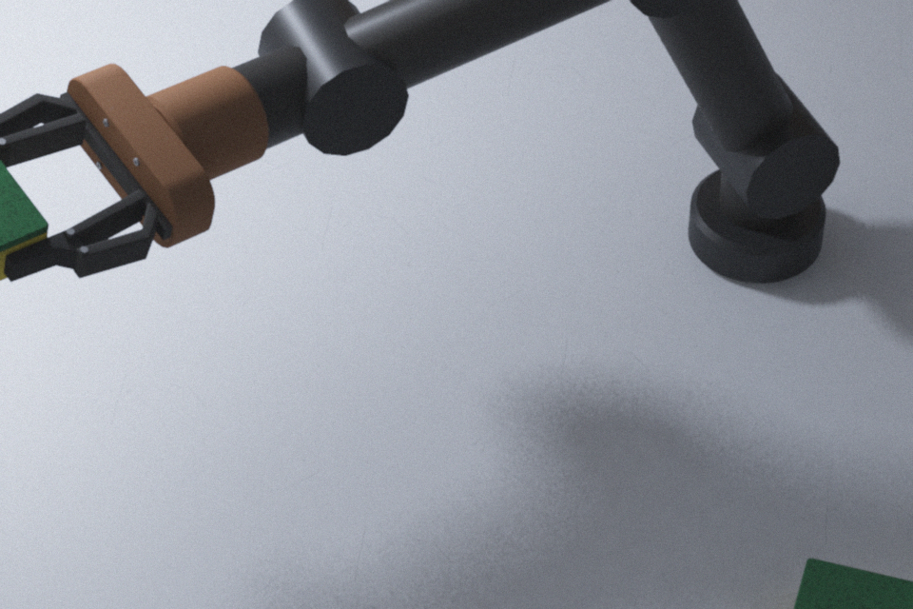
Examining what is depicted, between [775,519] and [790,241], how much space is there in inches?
8.79

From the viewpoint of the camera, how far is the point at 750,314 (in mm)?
1808

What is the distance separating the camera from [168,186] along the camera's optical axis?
1557 mm

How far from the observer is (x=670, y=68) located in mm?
1990

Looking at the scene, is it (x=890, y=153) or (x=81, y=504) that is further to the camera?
(x=890, y=153)

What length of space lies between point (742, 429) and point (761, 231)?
6.19 inches

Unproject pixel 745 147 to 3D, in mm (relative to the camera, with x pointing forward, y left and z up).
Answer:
(1755, -193, 104)

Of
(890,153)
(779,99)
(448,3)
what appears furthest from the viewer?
(890,153)

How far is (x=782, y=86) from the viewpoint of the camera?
68.88 inches

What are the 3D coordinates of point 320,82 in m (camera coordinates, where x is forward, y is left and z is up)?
(1.624, 0.084, 0.137)

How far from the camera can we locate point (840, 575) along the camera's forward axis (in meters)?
1.603

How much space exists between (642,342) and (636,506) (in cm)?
14.6

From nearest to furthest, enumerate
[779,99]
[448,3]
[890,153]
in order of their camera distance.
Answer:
[448,3] < [779,99] < [890,153]

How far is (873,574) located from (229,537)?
0.405 meters

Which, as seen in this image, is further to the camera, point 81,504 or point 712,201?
point 712,201

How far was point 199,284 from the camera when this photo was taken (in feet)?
6.002

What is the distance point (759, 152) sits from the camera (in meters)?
1.747

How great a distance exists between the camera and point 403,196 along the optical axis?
1.892 meters

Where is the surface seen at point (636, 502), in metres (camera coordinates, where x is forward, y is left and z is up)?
(1.690, -0.116, -0.128)

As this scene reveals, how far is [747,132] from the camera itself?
68.49 inches

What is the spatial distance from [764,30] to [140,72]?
0.478 meters

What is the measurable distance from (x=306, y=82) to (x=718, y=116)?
11.13 inches
